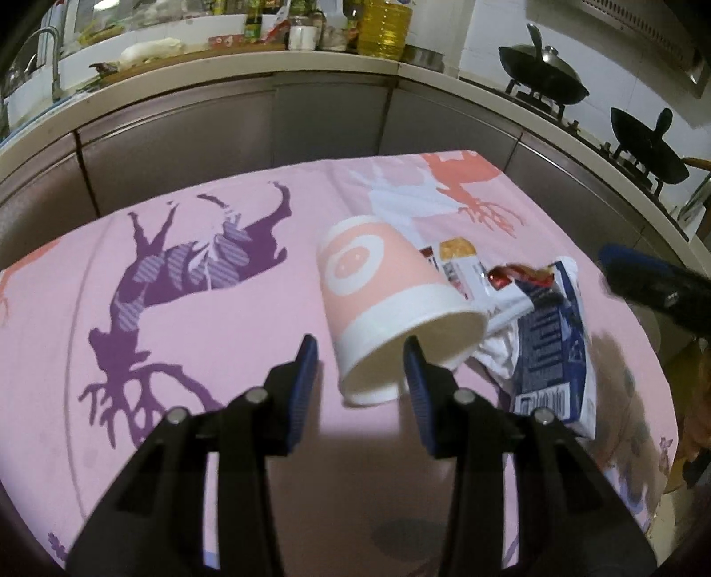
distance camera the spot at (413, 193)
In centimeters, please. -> That's 27.6 cm.
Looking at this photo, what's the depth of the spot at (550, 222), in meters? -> Close to 0.304 m.
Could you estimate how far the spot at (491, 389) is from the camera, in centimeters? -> It's 14.8 cm away.
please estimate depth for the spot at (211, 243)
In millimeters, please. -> Depth: 188 mm.
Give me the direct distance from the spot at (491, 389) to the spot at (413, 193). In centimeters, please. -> Somewhere around 20.7 cm.
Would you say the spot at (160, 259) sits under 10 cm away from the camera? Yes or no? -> no
